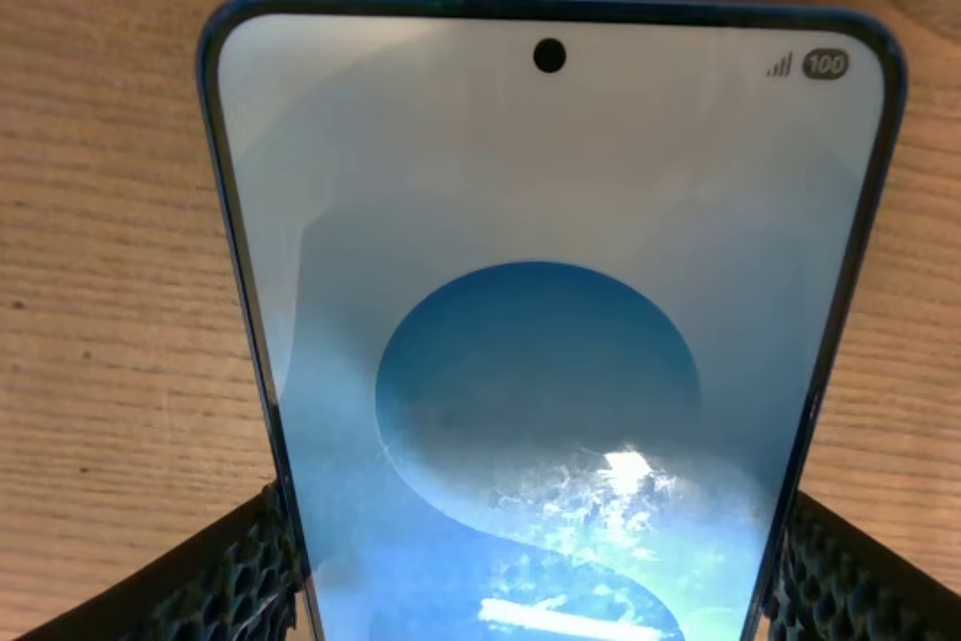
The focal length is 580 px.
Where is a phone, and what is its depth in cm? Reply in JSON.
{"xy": [550, 189], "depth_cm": 6.6}
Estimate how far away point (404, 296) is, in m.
0.072
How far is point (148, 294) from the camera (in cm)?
11.4
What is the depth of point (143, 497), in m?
0.131
